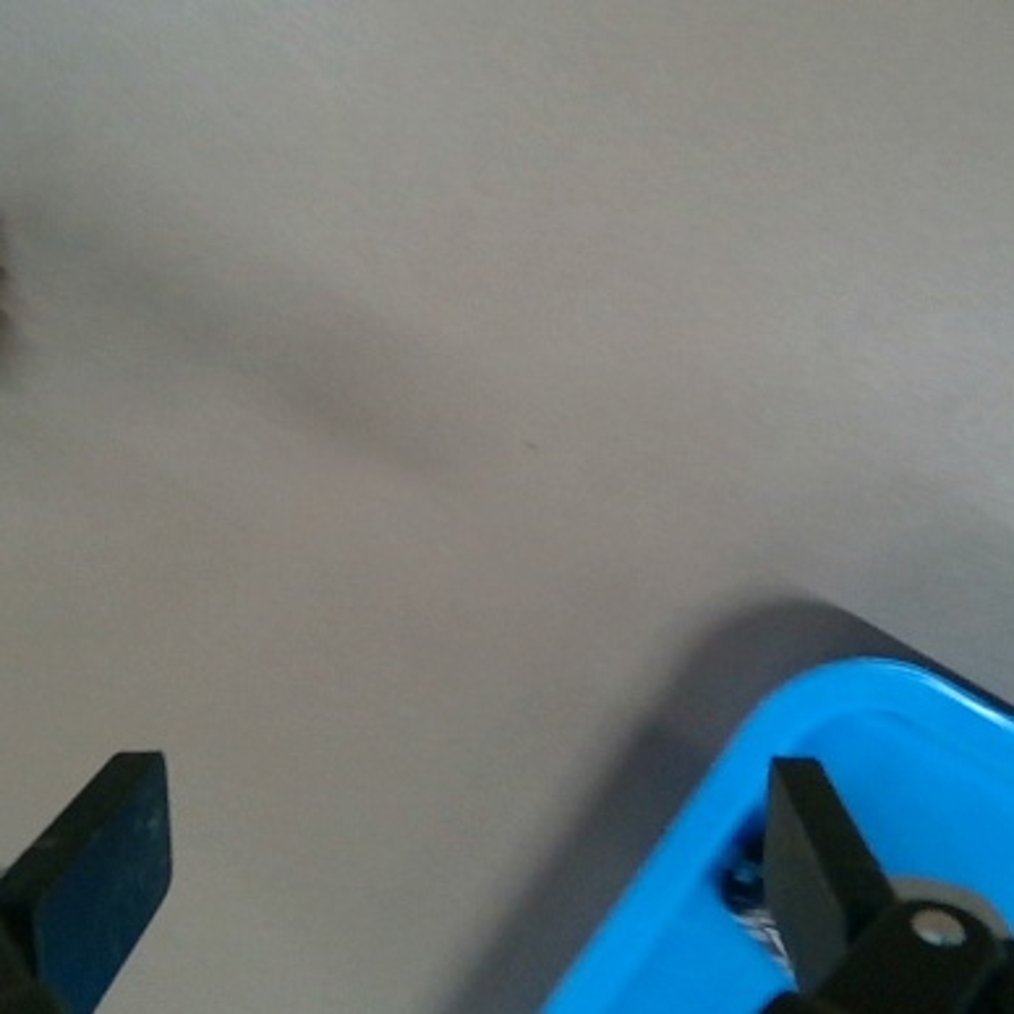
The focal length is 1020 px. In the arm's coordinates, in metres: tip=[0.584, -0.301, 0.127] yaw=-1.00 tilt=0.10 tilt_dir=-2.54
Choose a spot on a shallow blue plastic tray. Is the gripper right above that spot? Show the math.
Shallow blue plastic tray: at (960, 795)
Going straight down, the gripper lands at: (493, 557)
Offset right in the image: about 0.139 m
Offset up in the image: about -0.079 m
Image right, in the arm's axes = (cos(yaw), sin(yaw)) = (cos(-1.00), sin(-1.00)) = (0.540, -0.841)
Image up, in the arm's axes = (-sin(yaw), cos(yaw)) = (0.841, 0.540)
Move = offset right * image right + offset up * image up = 0.139 * (0.540, -0.841) + (-0.079) * (0.841, 0.540) = (0.009, -0.160) m
New position = tip + move = (0.584, -0.301) + (0.009, -0.160) = (0.593, -0.461) m
Length of the move = sqrt(0.009^2 + (-0.160)^2) = 0.160 m
Lined up (within 0.02 m)? 0.160 >= 0.02, so no
